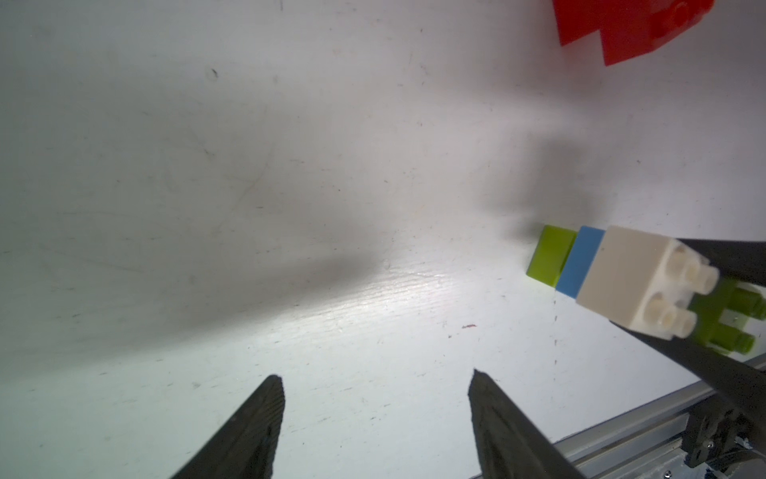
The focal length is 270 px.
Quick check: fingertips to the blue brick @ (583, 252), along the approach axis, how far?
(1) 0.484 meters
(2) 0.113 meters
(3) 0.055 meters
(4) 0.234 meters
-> 3
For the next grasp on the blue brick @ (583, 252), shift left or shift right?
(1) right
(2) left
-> 1
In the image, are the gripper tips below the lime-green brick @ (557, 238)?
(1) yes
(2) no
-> 1
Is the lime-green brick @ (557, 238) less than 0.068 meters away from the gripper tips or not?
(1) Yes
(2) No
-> 2
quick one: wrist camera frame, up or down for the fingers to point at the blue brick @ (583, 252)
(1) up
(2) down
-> 1
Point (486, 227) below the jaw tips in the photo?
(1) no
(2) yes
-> 1
